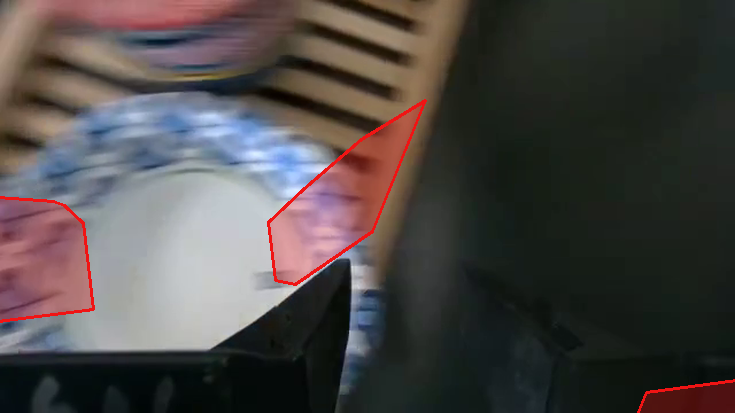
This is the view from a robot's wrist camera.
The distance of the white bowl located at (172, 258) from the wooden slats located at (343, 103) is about 142 millimetres.
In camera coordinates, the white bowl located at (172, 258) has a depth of 221 millimetres.
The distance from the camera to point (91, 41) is 230 millimetres.
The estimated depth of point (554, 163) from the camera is 260 millimetres.
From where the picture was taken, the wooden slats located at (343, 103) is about 240 millimetres away.
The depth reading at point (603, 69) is 274 millimetres.
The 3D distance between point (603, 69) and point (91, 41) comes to 351 millimetres.
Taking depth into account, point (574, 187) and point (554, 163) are 22 millimetres apart.
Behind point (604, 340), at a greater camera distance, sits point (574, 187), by 197 millimetres.
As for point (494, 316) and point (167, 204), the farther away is point (167, 204).
